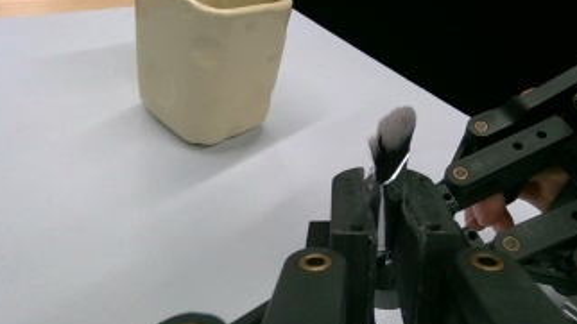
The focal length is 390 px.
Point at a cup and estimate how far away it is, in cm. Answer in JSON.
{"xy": [214, 13], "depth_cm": 22.1}
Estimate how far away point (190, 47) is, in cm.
23.6
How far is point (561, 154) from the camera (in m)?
0.15
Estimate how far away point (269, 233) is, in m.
0.26
